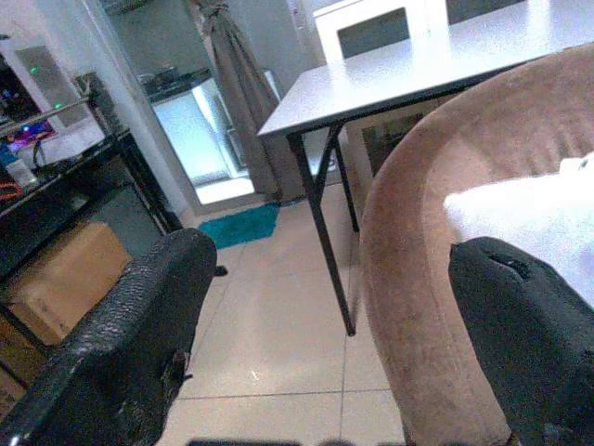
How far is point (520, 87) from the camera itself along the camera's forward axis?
0.613 metres

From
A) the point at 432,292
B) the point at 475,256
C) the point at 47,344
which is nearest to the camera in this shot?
the point at 475,256

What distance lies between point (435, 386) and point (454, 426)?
0.047 meters

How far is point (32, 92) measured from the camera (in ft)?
4.358

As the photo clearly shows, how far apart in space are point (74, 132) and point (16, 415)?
1.654 m

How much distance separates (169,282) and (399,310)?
16.49 inches

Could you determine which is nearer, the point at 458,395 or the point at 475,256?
the point at 475,256

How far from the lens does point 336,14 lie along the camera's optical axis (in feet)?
4.178

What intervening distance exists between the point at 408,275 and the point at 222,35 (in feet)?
4.808

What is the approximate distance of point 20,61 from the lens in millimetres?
1296

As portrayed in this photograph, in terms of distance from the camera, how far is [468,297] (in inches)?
3.65

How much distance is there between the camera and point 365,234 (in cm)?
52.8

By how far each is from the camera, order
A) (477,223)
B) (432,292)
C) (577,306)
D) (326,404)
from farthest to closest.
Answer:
1. (326,404)
2. (432,292)
3. (477,223)
4. (577,306)

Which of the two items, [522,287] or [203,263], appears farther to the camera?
[203,263]

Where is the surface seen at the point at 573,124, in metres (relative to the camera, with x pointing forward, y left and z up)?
(0.576, -0.407, 0.145)

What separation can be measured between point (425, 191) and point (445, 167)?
0.061 metres

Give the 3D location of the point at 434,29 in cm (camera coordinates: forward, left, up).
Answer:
(125.8, -43.4, 63.3)

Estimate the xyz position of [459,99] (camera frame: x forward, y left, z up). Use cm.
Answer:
(64.7, -26.6, 20.6)

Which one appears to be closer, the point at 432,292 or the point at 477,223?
the point at 477,223

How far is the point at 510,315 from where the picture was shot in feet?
0.244

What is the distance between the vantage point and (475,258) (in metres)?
0.090

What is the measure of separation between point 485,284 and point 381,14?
1.389 metres

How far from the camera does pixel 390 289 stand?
469 millimetres
